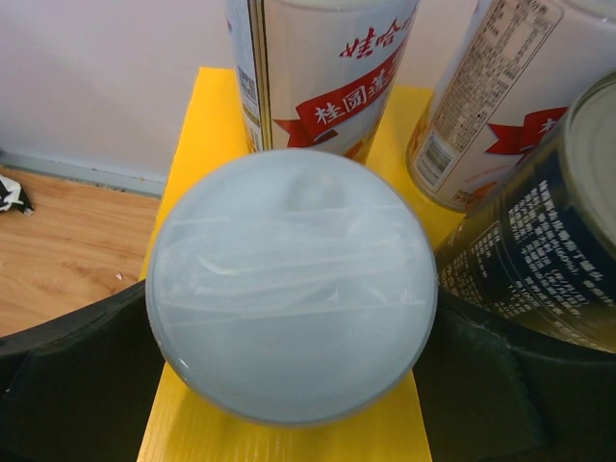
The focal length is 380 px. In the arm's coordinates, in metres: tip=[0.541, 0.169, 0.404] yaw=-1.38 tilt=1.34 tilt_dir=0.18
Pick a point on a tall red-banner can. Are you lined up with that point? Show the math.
Tall red-banner can: pixel (318, 62)
Where the gripper would land if it went straight down: (289, 277)
Gap right in the image ~ 0.008 m
Gap up in the image ~ 0.045 m
Image right, in the arm's axes = (cos(yaw), sin(yaw)) = (cos(-1.38), sin(-1.38)) = (0.190, -0.982)
Image up, in the arm's axes = (-sin(yaw), cos(yaw)) = (0.982, 0.190)
Move = gap right * image right + gap up * image up = 0.008 * (0.190, -0.982) + 0.045 * (0.982, 0.190) = (0.046, 0.001) m
Target = tip + move = (0.541, 0.169) + (0.046, 0.001) = (0.587, 0.170) m
Length of the move = sqrt(0.046**2 + 0.001**2) = 0.046 m
Lined up (within 0.02 m)? 0.046 >= 0.02, so no
